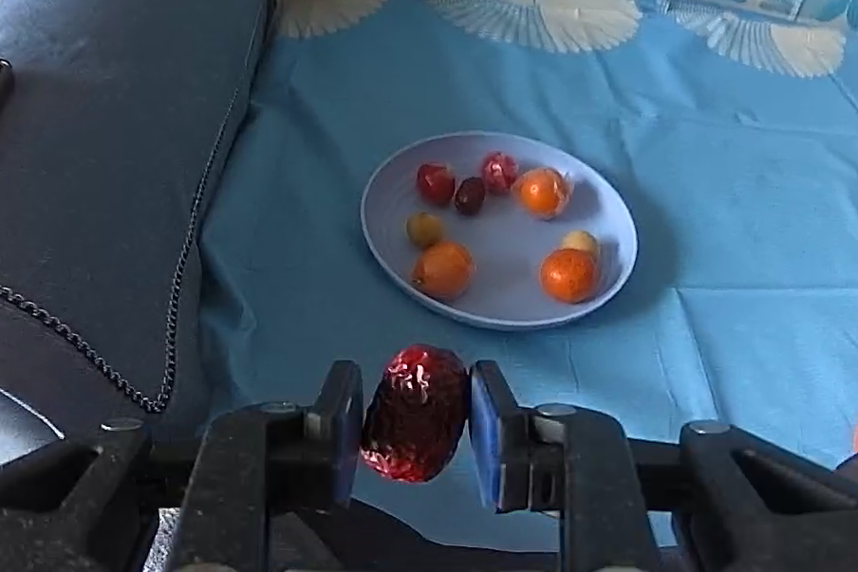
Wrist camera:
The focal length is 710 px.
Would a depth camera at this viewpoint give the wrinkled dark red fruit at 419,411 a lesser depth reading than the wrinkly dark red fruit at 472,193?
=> yes
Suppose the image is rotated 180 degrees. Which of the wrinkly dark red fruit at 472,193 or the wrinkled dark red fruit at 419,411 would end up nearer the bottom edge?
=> the wrinkly dark red fruit
